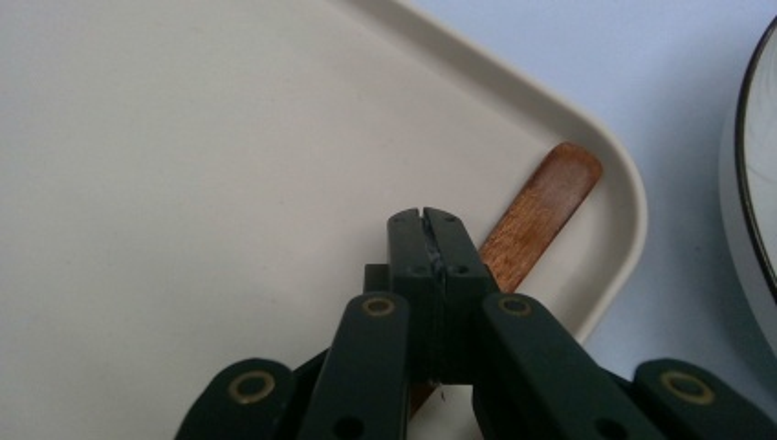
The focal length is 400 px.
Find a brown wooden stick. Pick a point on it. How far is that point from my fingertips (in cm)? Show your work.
Where the fingertips would meet: at (419, 242), depth ≈ 11.2 cm
Brown wooden stick: at (558, 187), depth ≈ 11.5 cm
Forward = object depth - fingertip depth = 11.5 - 11.2 = 0.3 cm
Right of the fingertips ≈ 4.0 cm
Down from the fingertips ≈ -1.6 cm
Straight-line distance = √(forward² + right² + down²) = √(0.3² + 4.0² + (-1.6)²) = 4.3 cm
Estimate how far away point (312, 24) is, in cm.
14.7
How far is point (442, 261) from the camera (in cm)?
7.8
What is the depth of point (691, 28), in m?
0.14
